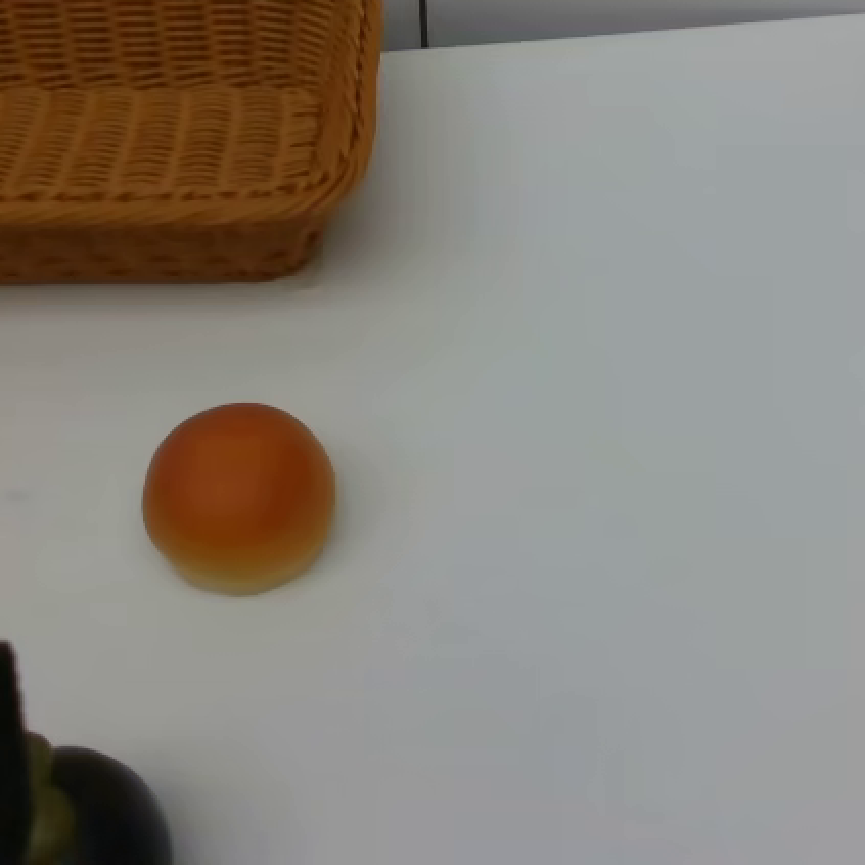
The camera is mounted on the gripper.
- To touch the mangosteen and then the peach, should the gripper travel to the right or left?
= right
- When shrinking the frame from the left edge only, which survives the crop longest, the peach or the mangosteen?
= the peach
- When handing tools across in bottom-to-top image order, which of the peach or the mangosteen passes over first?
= the mangosteen
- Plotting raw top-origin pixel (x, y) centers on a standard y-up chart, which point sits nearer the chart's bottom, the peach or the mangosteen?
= the peach
